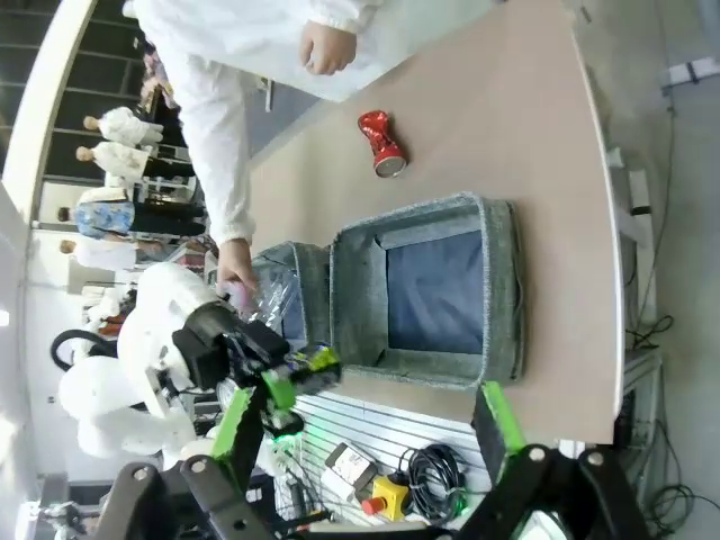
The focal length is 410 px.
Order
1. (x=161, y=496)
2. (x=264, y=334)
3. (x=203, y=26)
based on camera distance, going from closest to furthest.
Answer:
(x=161, y=496) < (x=264, y=334) < (x=203, y=26)

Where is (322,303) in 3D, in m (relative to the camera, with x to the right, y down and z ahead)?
(-0.068, 0.045, 0.711)

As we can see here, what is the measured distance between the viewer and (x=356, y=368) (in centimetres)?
58.7

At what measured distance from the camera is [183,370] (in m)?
0.408

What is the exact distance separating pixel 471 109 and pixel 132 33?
763.3 centimetres

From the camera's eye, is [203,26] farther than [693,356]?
No

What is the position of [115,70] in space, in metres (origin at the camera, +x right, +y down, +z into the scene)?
(-4.155, -3.510, 5.287)

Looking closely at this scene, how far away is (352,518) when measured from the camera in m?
0.889

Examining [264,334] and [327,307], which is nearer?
[264,334]

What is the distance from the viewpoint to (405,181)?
0.641 m

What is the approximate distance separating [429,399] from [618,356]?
0.290m

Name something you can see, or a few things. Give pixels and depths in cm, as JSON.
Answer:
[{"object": "basket", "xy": [501, 287], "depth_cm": 42.9}, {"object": "crushed red can", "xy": [383, 142], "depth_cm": 63.0}]

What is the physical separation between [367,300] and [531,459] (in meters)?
0.569

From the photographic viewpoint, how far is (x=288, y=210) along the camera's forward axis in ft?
3.155

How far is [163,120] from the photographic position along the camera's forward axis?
4703 millimetres

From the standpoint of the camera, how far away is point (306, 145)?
911 millimetres

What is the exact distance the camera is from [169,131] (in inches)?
174.09

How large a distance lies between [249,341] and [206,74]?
1.745 feet
